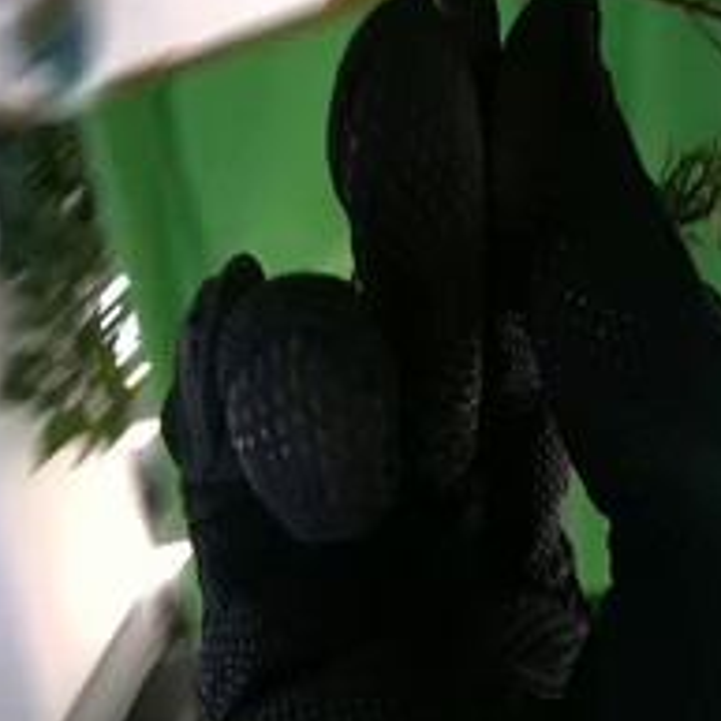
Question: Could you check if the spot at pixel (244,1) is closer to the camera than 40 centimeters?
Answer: yes

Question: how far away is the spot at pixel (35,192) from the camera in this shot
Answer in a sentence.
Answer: Along the camera's viewing axis, the spot at pixel (35,192) is 241 centimeters out.

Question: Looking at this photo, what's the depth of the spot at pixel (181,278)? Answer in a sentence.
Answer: The z-distance from the camera to the spot at pixel (181,278) is 134 centimeters.

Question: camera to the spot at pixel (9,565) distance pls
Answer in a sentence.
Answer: From the lens, the spot at pixel (9,565) is about 240 centimeters away.

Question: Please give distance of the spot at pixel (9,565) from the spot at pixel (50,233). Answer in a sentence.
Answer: The real-world distance between the spot at pixel (9,565) and the spot at pixel (50,233) is approximately 104 centimeters.

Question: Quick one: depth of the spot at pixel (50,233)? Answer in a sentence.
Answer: From the viewpoint of this photo, the spot at pixel (50,233) is 244 centimeters away.

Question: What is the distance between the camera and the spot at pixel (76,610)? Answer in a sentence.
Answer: The depth of the spot at pixel (76,610) is 276 centimeters.

